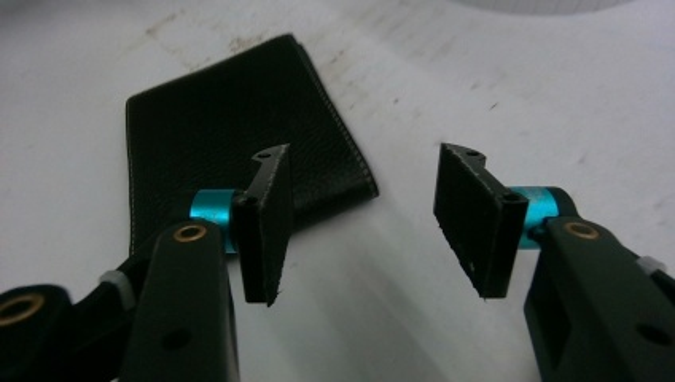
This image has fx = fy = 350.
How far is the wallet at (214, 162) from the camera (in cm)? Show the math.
Physical size ≈ 10.3 cm
Edges: (130, 197), (338, 113)
Size in the image = √((338 − 130)² + (197 − 113)²) = 224 px
Depth = focal length × physical size ÷ size in the image = 350 × 10.3 ÷ 224 = 16.1 cm
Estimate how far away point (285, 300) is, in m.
0.127
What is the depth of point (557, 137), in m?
0.144
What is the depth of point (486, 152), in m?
0.146
